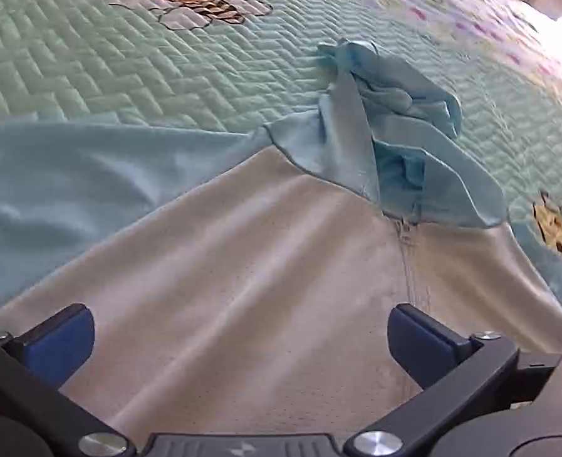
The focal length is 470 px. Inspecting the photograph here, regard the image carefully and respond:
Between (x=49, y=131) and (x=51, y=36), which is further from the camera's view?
(x=51, y=36)

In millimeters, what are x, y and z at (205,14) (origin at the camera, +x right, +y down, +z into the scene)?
(-66, -192, 389)

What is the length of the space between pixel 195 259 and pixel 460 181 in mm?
167

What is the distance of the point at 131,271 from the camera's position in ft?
0.61

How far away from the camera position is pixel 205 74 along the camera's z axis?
31.2cm

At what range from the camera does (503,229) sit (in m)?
0.28

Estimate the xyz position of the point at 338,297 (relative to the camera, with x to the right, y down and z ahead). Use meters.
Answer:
(0.026, 0.031, 0.210)

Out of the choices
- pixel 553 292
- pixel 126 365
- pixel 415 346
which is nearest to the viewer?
pixel 415 346

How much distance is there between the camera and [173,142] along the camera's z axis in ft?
0.82

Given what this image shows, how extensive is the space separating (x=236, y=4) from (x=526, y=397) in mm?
441

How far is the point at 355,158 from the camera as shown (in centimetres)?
28.1

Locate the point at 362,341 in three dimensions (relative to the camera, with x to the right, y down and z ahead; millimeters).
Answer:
(35, 49, 198)

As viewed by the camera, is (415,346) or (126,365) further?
(126,365)

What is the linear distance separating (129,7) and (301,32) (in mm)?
165

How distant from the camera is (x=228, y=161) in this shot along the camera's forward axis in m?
0.25

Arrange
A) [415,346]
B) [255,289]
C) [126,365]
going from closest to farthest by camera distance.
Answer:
1. [415,346]
2. [126,365]
3. [255,289]

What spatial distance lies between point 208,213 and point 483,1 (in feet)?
3.43

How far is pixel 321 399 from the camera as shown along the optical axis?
0.17 meters

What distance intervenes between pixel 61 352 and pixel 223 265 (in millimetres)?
100

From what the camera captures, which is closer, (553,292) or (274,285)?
(274,285)

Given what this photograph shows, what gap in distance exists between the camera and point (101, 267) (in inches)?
7.10

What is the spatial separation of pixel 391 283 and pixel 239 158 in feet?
0.34

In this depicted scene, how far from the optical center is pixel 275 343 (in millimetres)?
184
